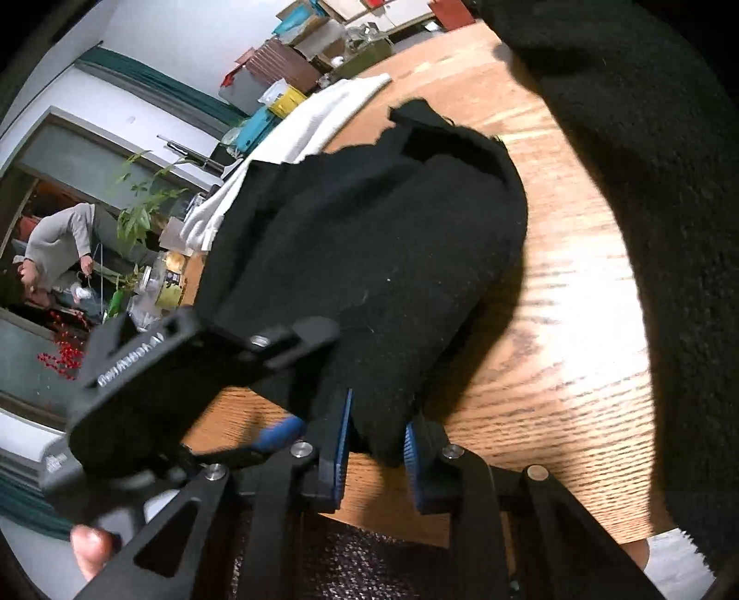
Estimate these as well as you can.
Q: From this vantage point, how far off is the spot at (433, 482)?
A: approx. 7 centimeters
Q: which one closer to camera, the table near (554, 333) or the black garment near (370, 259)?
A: the table
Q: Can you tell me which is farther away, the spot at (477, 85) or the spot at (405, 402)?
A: the spot at (477, 85)
